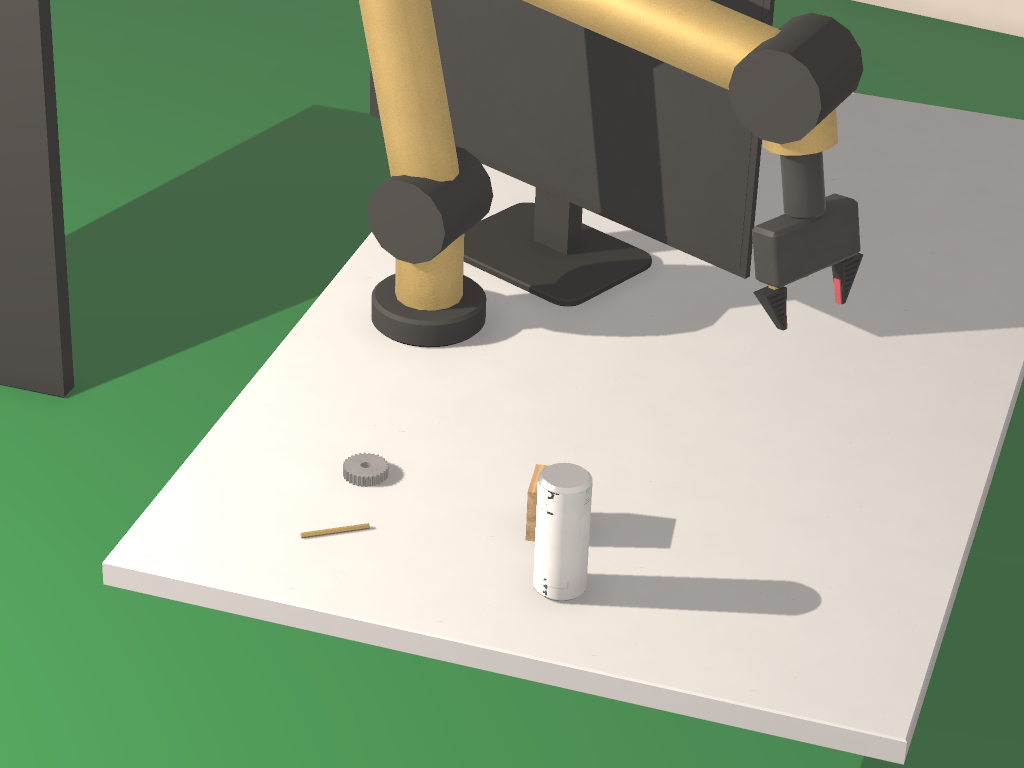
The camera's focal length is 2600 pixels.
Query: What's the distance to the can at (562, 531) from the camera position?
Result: 2.53 m
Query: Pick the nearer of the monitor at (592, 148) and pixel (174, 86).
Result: the monitor at (592, 148)
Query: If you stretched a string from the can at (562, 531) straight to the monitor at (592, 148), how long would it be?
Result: 0.68 m
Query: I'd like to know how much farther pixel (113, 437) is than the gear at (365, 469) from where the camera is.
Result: 1.22 m
